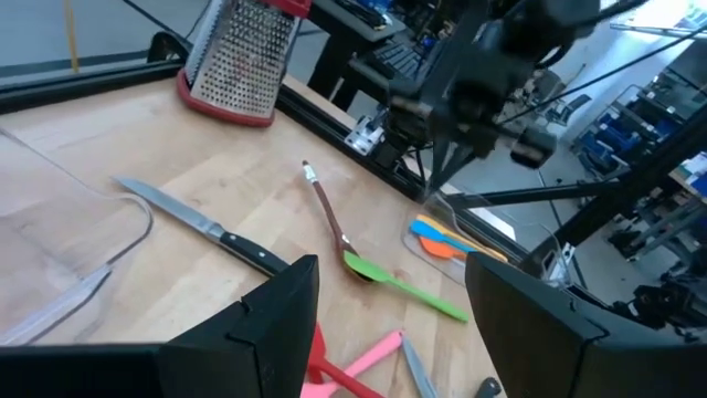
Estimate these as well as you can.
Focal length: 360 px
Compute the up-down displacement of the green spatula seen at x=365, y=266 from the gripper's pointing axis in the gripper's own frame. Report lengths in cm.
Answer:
down by 17.7
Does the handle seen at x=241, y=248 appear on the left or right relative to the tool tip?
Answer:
left
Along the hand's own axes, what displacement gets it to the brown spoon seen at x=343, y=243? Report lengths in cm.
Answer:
left by 2.9 / down by 15.9 / forward by 33.5
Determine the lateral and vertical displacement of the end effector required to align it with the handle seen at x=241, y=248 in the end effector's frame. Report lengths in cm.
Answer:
left by 13.3 / down by 11.9
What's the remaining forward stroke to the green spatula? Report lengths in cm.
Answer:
30.5
